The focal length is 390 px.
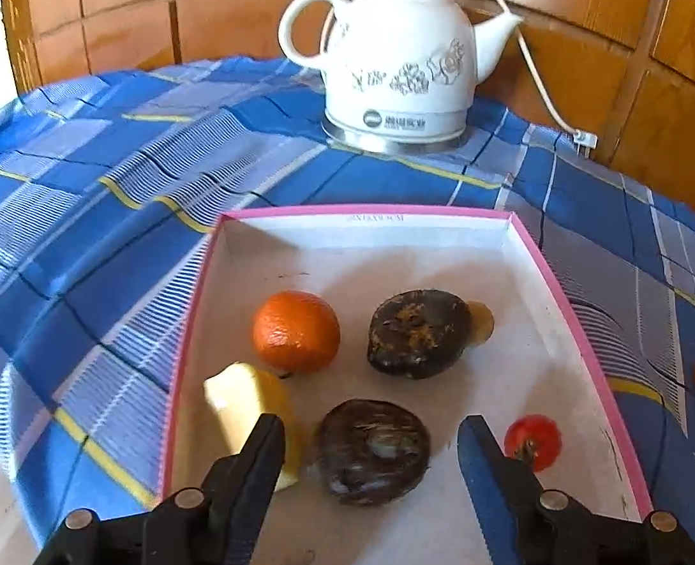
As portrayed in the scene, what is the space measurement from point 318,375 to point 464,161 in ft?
0.859

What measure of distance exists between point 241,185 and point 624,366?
29.8 cm

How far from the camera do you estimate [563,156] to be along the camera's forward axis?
0.397 m

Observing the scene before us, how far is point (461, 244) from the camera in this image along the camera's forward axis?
0.814ft

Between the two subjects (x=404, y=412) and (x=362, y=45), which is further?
(x=362, y=45)

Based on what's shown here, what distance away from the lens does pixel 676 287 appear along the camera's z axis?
0.257m

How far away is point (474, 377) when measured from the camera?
183 mm

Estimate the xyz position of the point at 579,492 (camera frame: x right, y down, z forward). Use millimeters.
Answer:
(106, 95, 138)

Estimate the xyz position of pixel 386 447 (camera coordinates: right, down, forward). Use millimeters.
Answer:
(14, 61, 135)

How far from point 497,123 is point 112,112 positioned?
55.0cm

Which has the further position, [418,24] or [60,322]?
[418,24]

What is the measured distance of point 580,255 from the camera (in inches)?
10.35

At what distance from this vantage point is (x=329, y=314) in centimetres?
17.1

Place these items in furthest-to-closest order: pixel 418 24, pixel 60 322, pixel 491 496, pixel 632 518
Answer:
pixel 418 24
pixel 60 322
pixel 632 518
pixel 491 496

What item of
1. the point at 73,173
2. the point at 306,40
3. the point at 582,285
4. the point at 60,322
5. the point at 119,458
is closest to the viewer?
the point at 119,458

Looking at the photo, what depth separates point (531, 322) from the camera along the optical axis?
21.0cm

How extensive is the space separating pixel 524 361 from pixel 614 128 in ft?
1.355

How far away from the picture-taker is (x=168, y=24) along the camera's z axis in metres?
0.594

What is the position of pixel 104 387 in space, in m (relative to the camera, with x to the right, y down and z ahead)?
(-0.128, 0.051, 0.172)

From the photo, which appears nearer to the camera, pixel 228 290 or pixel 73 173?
pixel 228 290

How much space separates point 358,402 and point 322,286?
89 mm

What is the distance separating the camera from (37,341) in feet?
0.551

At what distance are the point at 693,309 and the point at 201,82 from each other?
699mm
